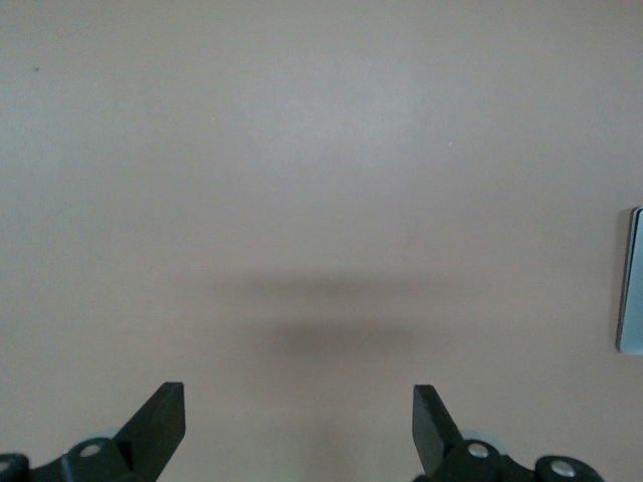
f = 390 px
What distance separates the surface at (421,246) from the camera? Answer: 55 centimetres.
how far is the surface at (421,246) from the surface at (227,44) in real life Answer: 38 centimetres.
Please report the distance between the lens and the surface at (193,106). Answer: 54 centimetres.
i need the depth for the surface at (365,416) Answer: 59 centimetres.
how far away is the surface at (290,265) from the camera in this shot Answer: 56 centimetres.
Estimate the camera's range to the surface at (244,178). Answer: 55 centimetres.
